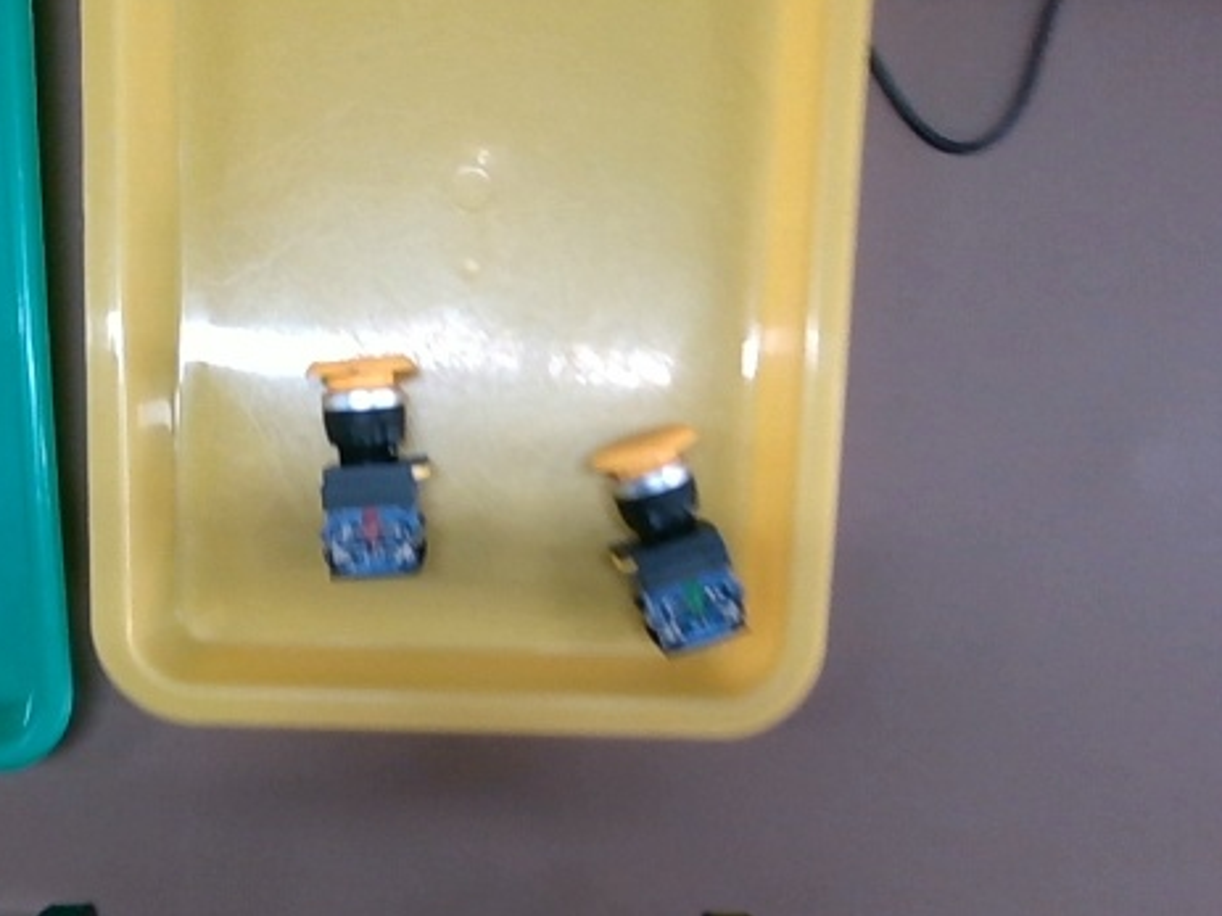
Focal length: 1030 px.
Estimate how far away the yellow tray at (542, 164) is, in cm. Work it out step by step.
Real size ≈ 26.3 cm
Edges: (88, 332), (845, 332)
Size in the image = 845 − 88 = 757 px
Depth = focal length × real size / size in the image = 1030 × 26.3 / 757 = 35.8 cm
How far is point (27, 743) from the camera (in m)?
0.38
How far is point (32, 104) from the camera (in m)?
0.35
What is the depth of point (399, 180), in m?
0.37
